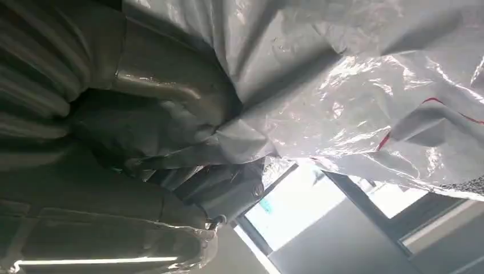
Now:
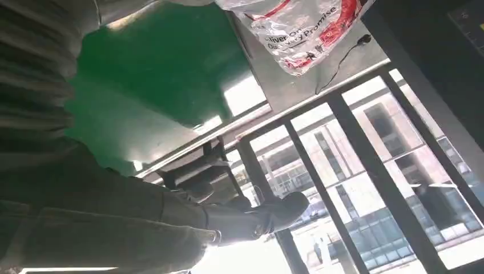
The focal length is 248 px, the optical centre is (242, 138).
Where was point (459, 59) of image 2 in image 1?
out of view
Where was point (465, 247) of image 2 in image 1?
out of view
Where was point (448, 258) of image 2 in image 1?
out of view
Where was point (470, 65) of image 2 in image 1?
out of view
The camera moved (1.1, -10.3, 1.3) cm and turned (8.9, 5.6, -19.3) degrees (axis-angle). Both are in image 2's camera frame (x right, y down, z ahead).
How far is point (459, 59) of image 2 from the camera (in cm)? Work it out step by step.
Match in image 1: out of view, so can't triangulate
Depth ≈ 25.5 cm
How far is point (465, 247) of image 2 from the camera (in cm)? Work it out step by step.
Match in image 1: out of view, so can't triangulate
Depth ≈ 238.9 cm
